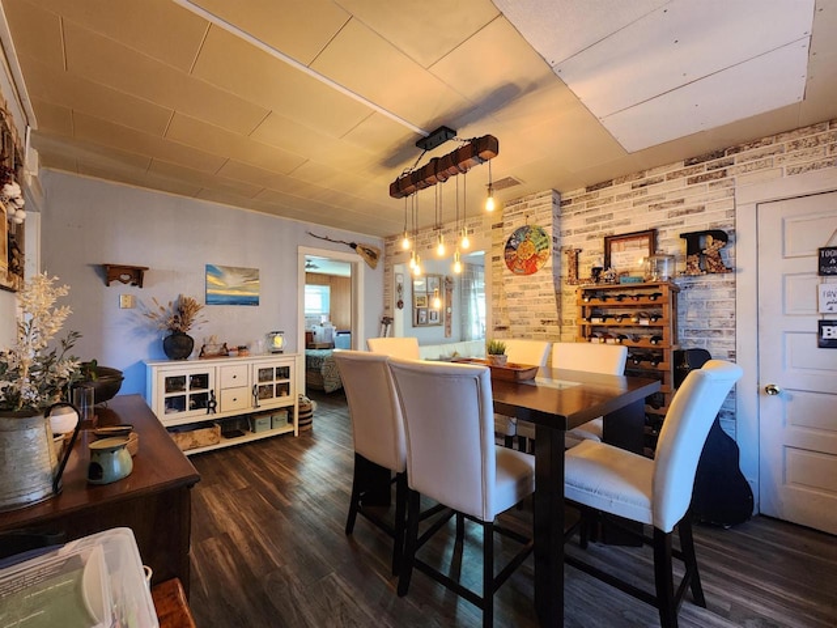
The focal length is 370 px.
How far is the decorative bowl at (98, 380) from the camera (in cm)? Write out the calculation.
Opposite edges: (80, 368), (121, 387)
True size ≈ 23.4 cm
Size in the image = √((121 - 80)² + (387 - 368)²) = 45 px
Depth = focal length × true size / size in the image = 370 × 23.4 / 45 = 192.4 cm
